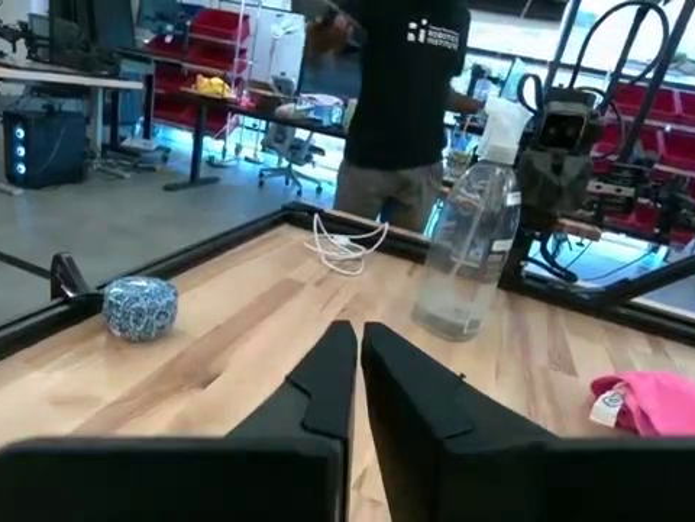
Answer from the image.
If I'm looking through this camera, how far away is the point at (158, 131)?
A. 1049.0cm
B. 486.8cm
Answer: B
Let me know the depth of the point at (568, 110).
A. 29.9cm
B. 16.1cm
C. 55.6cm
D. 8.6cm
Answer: C
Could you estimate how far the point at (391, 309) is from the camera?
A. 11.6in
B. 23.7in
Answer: B
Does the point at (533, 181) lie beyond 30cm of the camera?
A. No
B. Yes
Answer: B
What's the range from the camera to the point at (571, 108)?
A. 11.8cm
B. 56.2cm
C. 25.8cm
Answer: B
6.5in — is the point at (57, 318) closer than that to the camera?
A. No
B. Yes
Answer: A
